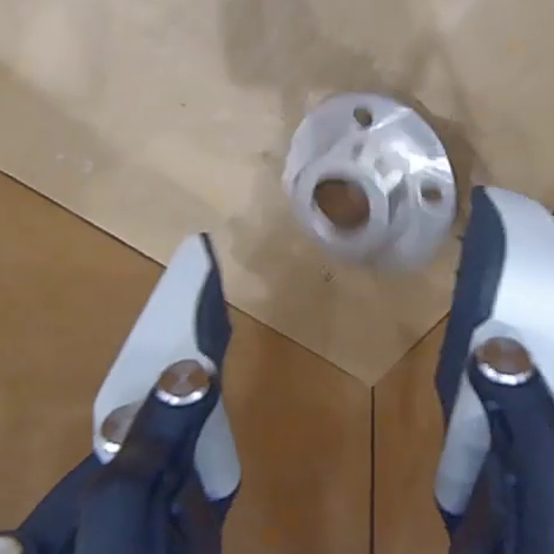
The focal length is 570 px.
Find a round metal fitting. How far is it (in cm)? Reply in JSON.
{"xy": [367, 178], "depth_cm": 18.0}
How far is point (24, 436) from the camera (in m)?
0.154
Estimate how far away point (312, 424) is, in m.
0.220
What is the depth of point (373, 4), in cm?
17.9
